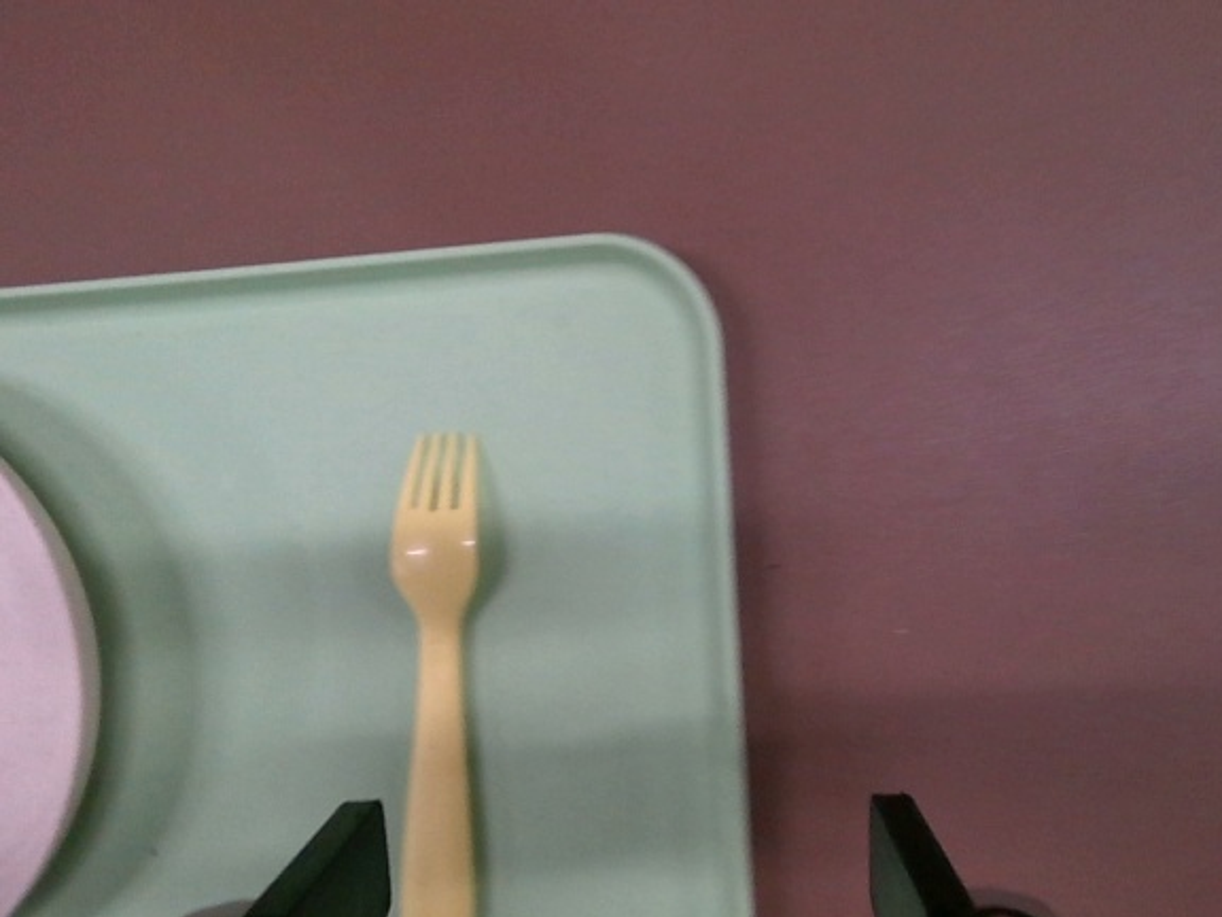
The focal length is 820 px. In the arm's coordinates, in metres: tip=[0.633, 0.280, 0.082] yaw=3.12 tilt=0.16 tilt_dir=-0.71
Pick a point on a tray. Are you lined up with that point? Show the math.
Tray: pixel (208, 425)
Spot straight below the gripper: (676, 715)
Offset right in the image: about -0.144 m
Offset up in the image: about 0.086 m
Image right, in the arm's axes = (cos(yaw), sin(yaw)) = (cos(3.12), sin(3.12)) = (-1.000, 0.022)
Image up, in the arm's axes = (-sin(yaw), cos(yaw)) = (-0.022, -1.000)
Move = offset right * image right + offset up * image up = -0.144 * (-1.000, 0.022) + 0.086 * (-0.022, -1.000) = (0.142, -0.089) m
Target = tip + move = (0.633, 0.280) + (0.142, -0.089) = (0.775, 0.191) m
Length of the move = sqrt(0.142^2 + (-0.089)^2) = 0.168 m
Lined up (within 0.02 m)? 0.168 >= 0.02, so no
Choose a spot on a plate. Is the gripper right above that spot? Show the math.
Plate: pixel (49, 656)
Spot straight below the gripper: (676, 715)
Offset right in the image: about -0.188 m
Offset up in the image: about 0.017 m
Image right, in the arm's axes = (cos(yaw), sin(yaw)) = (cos(3.12), sin(3.12)) = (-1.000, 0.022)
Image up, in the arm's axes = (-sin(yaw), cos(yaw)) = (-0.022, -1.000)
Move = offset right * image right + offset up * image up = -0.188 * (-1.000, 0.022) + 0.017 * (-0.022, -1.000) = (0.188, -0.021) m
Target = tip + move = (0.633, 0.280) + (0.188, -0.021) = (0.821, 0.259) m
Length of the move = sqrt(0.188^2 + (-0.021)^2) = 0.189 m
Lined up (within 0.02 m)? 0.189 >= 0.02, so no
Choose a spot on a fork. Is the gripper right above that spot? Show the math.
Fork: pixel (435, 510)
Spot straight below the gripper: (676, 715)
Offset right in the image: about -0.068 m
Offset up in the image: about 0.060 m
Image right, in the arm's axes = (cos(yaw), sin(yaw)) = (cos(3.12), sin(3.12)) = (-1.000, 0.022)
Image up, in the arm's axes = (-sin(yaw), cos(yaw)) = (-0.022, -1.000)
Move = offset right * image right + offset up * image up = -0.068 * (-1.000, 0.022) + 0.060 * (-0.022, -1.000) = (0.067, -0.061) m
Target = tip + move = (0.633, 0.280) + (0.067, -0.061) = (0.700, 0.219) m
Length of the move = sqrt(0.067^2 + (-0.061)^2) = 0.091 m
Lined up (within 0.02 m)? 0.091 >= 0.02, so no
